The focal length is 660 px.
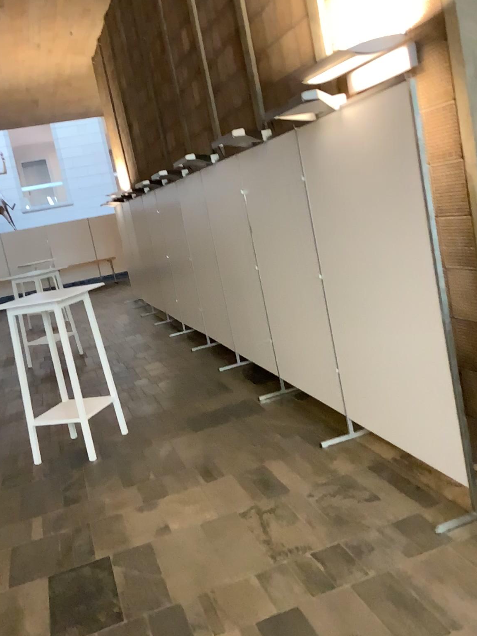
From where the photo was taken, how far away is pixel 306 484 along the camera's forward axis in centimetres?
362

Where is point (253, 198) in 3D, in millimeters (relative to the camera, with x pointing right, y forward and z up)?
(111, 4712, 867)

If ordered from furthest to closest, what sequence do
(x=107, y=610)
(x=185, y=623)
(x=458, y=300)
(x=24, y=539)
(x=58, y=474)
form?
(x=58, y=474)
(x=24, y=539)
(x=458, y=300)
(x=107, y=610)
(x=185, y=623)

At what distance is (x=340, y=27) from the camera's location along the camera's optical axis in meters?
3.40

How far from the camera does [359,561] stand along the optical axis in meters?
2.79

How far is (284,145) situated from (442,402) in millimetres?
1866

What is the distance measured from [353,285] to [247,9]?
7.68ft

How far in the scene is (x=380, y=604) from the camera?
249 centimetres

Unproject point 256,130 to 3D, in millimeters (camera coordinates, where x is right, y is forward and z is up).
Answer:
(118, 4139, 1203)

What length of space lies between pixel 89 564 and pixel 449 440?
1.81m

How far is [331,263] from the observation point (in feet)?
12.2

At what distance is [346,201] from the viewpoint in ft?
11.0

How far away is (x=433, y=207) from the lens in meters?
3.01

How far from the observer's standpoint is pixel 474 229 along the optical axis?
2.86 meters

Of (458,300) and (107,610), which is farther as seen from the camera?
(458,300)

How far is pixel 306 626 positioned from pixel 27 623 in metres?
1.22

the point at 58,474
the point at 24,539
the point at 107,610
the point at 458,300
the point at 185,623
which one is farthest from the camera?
the point at 58,474

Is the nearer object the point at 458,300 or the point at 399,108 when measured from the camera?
the point at 399,108

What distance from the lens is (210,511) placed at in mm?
3524

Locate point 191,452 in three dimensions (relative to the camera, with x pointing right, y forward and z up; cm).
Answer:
(-31, 443, -90)

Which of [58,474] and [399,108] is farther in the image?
[58,474]

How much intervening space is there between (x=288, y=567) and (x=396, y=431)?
1019 millimetres

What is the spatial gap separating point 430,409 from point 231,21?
3.35 m
